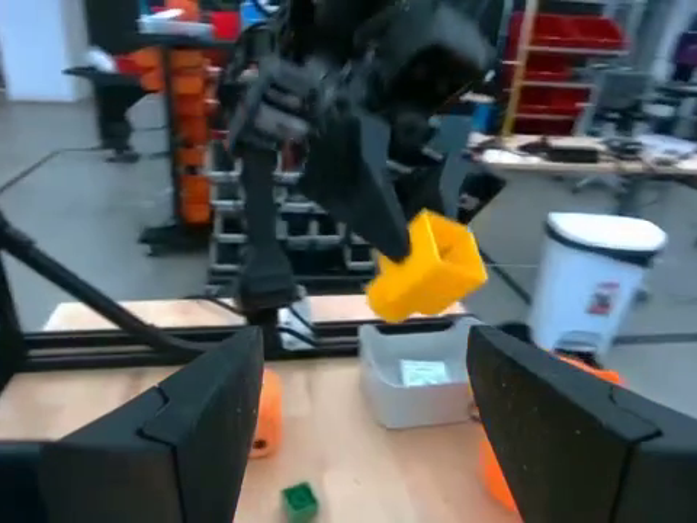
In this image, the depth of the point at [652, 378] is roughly 2.16 metres.
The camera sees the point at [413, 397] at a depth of 0.59 metres.
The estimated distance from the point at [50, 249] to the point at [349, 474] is 2.76 metres.
